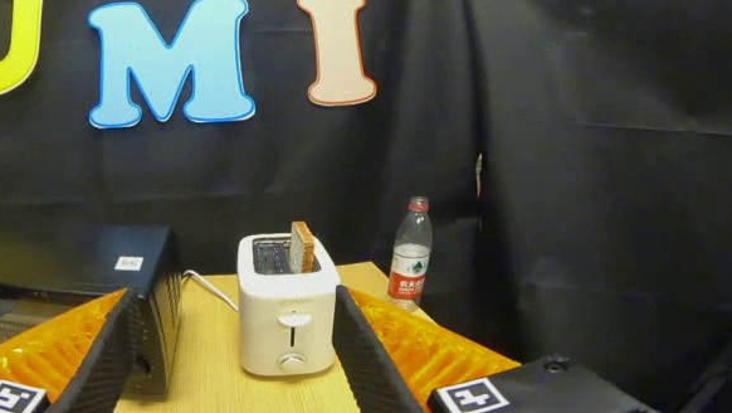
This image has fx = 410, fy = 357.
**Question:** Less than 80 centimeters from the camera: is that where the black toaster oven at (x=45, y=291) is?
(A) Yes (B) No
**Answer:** A

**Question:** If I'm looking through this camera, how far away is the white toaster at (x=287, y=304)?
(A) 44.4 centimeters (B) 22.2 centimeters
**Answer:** A

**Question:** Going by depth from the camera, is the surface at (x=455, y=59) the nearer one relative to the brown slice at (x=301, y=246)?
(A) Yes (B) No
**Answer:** B

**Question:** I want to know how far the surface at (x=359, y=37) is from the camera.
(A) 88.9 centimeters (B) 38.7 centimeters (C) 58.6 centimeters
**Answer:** A

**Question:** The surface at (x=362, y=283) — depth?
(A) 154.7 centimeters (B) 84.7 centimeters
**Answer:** B

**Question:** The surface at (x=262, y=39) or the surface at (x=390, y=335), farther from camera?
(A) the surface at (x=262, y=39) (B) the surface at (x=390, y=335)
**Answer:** A

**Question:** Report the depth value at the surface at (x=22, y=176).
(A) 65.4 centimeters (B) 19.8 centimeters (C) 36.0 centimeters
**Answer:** A

